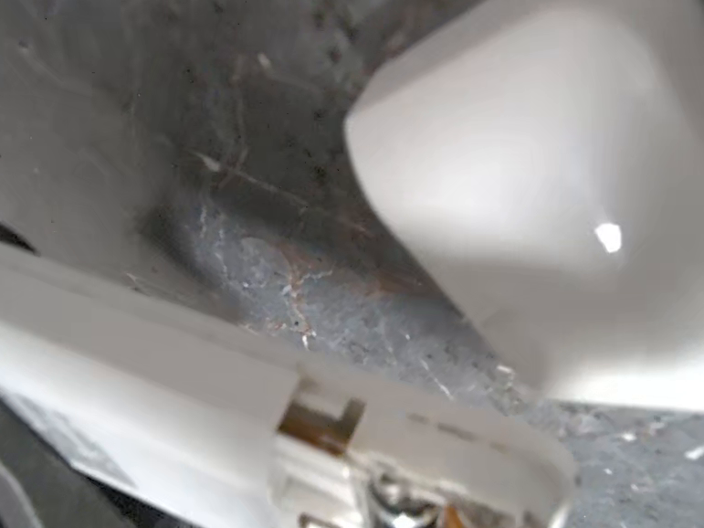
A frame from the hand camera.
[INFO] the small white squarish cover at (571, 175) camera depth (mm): 59
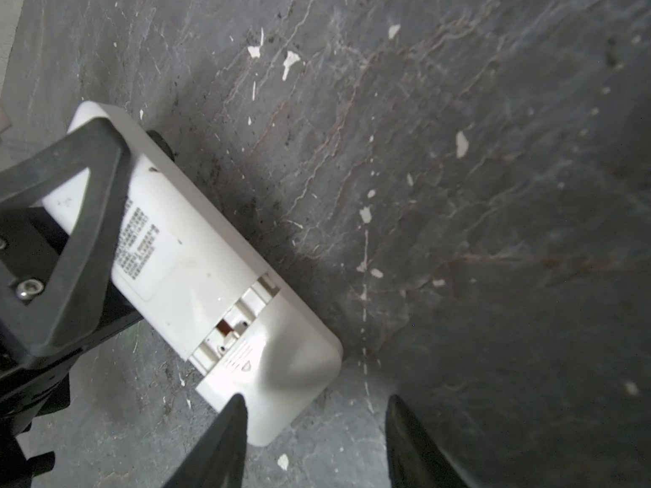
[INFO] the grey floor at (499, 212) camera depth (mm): 84
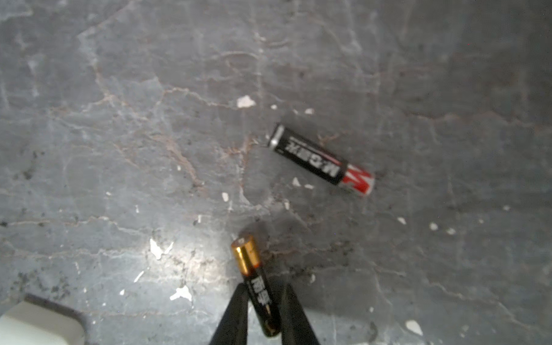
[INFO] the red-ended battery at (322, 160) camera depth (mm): 77
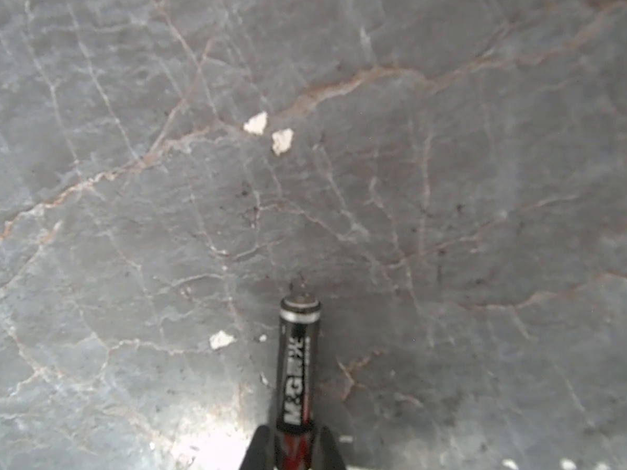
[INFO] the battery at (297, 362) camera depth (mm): 89
